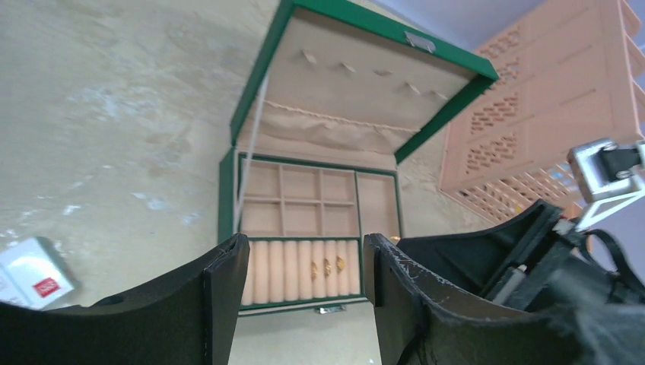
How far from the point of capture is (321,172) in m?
0.39

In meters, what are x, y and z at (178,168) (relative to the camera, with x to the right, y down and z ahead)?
(-0.167, -0.019, 0.365)

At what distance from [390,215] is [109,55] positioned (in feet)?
1.26

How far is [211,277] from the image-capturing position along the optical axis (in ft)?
0.32

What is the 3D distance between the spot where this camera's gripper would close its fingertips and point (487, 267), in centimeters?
16.6

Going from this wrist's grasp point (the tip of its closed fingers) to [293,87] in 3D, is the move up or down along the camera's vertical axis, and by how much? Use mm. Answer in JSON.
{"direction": "up", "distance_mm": 118}

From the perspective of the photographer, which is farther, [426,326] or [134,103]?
[134,103]

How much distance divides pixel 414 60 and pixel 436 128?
11.5cm

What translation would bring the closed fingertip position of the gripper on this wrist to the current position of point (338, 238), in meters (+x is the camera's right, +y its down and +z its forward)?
(0.020, 0.037, 0.234)

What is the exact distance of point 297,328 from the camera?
389 mm

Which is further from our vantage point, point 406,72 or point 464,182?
point 464,182

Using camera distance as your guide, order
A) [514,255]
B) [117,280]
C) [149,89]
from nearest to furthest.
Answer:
[514,255] → [117,280] → [149,89]

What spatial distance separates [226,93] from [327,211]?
0.20 metres

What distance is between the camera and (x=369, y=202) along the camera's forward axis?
0.43 meters

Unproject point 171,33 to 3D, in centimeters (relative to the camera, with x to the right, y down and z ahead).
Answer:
(-19.2, -18.6, 39.8)

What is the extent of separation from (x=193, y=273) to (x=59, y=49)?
1.239 feet

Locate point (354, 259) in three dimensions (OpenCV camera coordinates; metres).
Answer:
(0.032, 0.087, 0.386)

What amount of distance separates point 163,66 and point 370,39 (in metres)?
0.26

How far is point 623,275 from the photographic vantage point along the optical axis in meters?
0.21

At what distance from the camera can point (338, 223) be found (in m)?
0.40

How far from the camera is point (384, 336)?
112mm

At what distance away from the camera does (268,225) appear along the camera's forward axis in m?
0.36

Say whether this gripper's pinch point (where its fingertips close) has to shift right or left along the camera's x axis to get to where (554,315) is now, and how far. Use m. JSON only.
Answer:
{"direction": "right", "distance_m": 0.033}

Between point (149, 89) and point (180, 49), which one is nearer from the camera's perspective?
point (149, 89)

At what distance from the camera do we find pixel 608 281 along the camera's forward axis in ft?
0.70

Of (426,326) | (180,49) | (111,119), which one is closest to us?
(426,326)

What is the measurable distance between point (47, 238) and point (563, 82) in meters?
0.63
